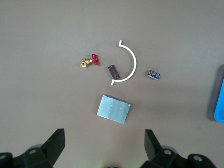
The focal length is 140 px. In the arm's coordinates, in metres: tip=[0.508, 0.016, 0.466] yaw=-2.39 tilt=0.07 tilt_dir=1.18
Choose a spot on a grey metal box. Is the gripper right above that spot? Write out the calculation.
Grey metal box: pixel (113, 108)
Spot straight below the gripper: (117, 86)
Gap right in the picture ≈ -0.019 m
Gap up in the picture ≈ -0.094 m
Picture right, in the arm's axes = (cos(yaw), sin(yaw)) = (cos(-2.39), sin(-2.39)) = (-0.731, -0.683)
Picture up, in the arm's axes = (-sin(yaw), cos(yaw)) = (0.683, -0.731)
Move = gap right × picture right + gap up × picture up = -0.019 × (-0.731, -0.683) + (-0.094) × (0.683, -0.731) = (-0.050, 0.082) m
New position = tip + move = (0.508, 0.016) + (-0.050, 0.082) = (0.458, 0.098) m
Distance to move = √((-0.050)² + 0.082²) = 0.096 m
Lined up (within 0.02 m)? 0.096 ≥ 0.02, so no
